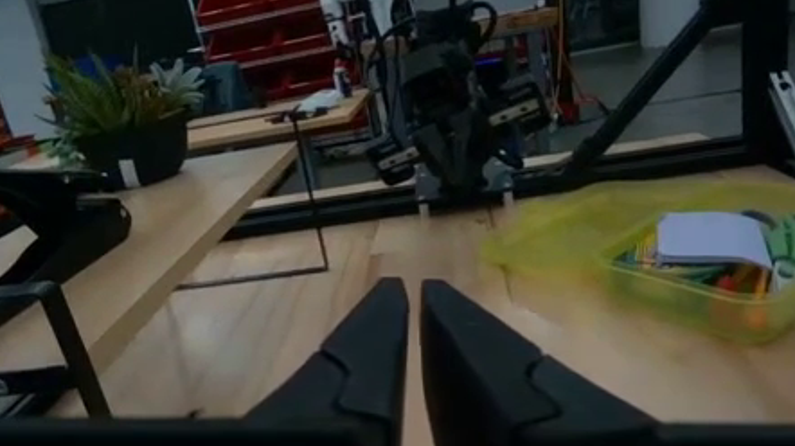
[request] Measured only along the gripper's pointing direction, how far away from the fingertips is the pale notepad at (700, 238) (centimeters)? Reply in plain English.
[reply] Along the tool axis, the pale notepad at (700, 238) sits beyond the tool tip by 33.0 centimeters.
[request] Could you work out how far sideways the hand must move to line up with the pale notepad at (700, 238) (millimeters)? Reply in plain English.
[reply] The side-to-side move that centers the gripper on the pale notepad at (700, 238) is 253 millimeters right.
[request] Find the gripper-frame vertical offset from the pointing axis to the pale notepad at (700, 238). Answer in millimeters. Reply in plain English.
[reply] The gripper's vertical error to the pale notepad at (700, 238), expressed in its own frame, is 122 millimeters down.
